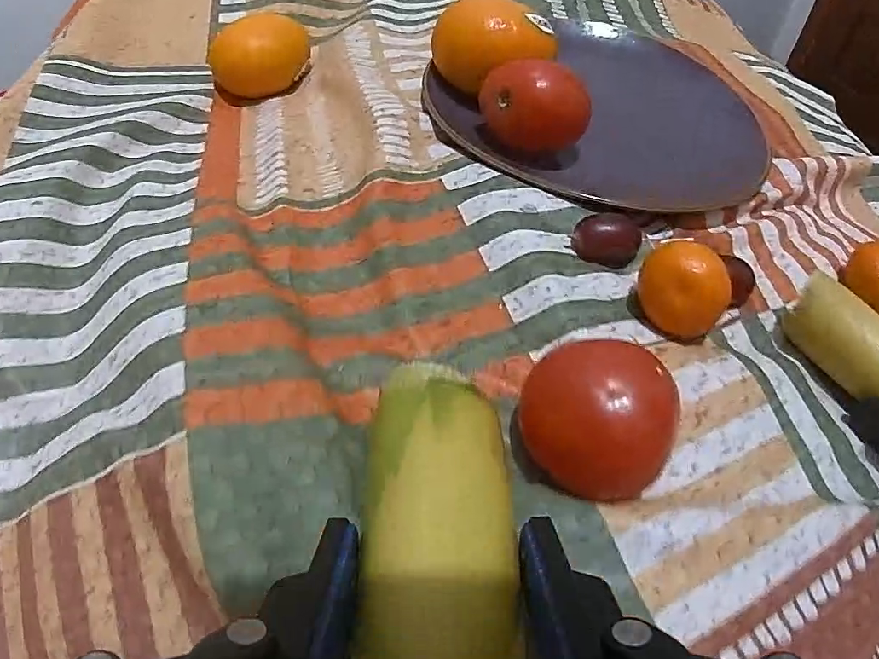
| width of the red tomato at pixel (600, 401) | 44 millimeters |
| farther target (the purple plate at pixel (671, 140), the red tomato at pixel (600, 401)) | the purple plate |
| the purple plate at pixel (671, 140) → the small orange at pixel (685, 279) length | 140 millimeters |
